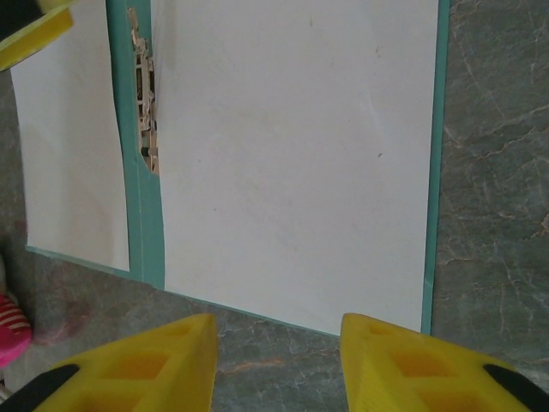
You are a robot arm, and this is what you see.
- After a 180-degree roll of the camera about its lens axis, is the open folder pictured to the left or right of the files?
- Right.
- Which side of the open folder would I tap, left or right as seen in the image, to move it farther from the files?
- Right.
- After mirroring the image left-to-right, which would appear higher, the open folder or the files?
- The files.
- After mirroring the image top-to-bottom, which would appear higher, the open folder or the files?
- The open folder.
